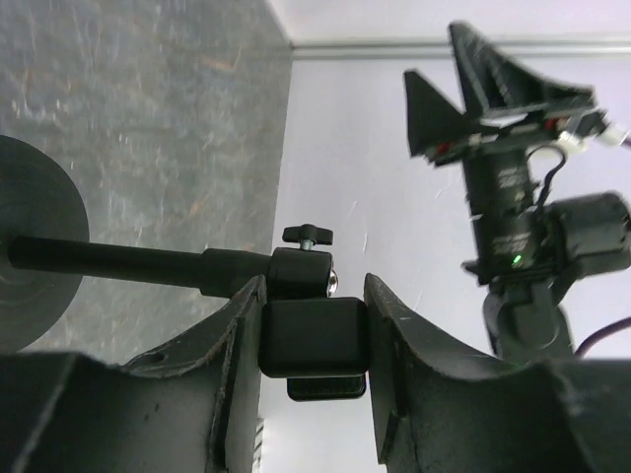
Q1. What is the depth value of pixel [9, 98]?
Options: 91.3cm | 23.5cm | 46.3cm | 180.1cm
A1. 23.5cm

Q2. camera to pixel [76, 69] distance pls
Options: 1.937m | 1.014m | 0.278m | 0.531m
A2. 0.278m

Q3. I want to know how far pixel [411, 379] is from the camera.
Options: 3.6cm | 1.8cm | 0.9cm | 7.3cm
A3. 7.3cm

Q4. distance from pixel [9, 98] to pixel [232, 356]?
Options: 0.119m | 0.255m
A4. 0.255m

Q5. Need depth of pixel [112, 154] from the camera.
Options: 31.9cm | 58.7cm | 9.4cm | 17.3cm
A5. 31.9cm

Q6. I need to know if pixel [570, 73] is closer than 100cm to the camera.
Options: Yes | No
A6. Yes

